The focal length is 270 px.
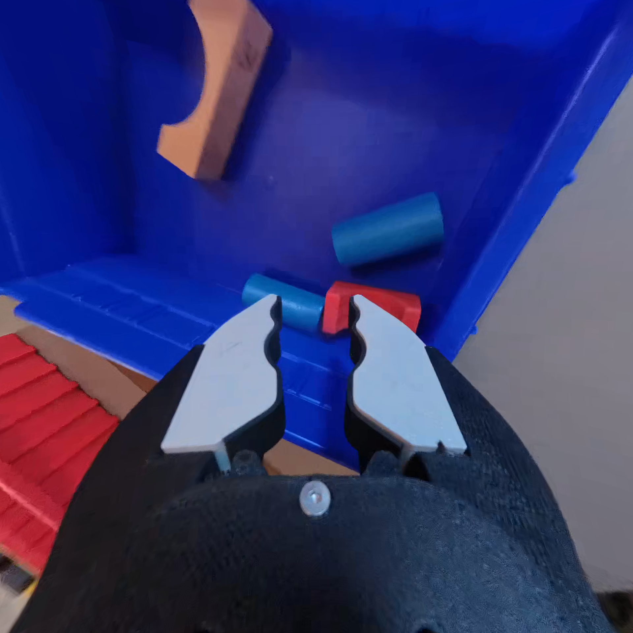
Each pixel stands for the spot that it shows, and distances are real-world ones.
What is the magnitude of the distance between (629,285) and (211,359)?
0.23 metres

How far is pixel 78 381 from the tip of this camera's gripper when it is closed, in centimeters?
35.2

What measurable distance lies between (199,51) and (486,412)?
0.25 m

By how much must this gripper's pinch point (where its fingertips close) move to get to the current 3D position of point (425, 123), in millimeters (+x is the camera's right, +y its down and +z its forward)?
(62, -100, 6)

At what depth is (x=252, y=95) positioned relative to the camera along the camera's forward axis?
17.0cm

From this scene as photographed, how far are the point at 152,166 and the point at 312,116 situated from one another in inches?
5.28

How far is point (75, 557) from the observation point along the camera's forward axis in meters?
0.04

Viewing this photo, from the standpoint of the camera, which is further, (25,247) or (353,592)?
(25,247)

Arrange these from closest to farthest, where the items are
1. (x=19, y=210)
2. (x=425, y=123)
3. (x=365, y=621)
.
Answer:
1. (x=365, y=621)
2. (x=425, y=123)
3. (x=19, y=210)

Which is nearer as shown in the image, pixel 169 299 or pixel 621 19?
pixel 621 19

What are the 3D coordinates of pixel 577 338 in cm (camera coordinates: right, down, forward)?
(16.8, 1.4, 17.1)

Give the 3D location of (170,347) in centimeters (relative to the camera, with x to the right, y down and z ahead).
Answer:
(-9.1, 1.9, 16.5)

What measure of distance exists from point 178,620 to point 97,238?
0.27 meters

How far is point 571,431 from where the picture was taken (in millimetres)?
197

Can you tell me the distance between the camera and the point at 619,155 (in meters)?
0.13

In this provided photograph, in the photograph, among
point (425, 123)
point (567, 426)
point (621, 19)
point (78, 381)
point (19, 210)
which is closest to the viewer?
point (621, 19)

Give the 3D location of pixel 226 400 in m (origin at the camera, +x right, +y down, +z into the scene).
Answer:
(-0.025, 0.023, 0.073)

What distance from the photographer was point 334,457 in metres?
0.13

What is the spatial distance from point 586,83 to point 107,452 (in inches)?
7.35

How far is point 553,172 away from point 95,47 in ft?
0.91

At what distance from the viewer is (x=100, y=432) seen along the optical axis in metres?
0.31

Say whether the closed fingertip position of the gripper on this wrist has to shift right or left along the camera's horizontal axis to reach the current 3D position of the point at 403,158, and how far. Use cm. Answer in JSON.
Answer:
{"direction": "right", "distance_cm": 5.2}

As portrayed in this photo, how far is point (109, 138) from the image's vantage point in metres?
0.20

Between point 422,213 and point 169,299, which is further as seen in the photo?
point 169,299

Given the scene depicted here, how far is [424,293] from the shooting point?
7.31 inches

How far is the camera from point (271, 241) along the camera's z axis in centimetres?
20.5

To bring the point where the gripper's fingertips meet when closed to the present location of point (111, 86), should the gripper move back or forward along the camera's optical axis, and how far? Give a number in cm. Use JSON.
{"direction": "forward", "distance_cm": 4.6}
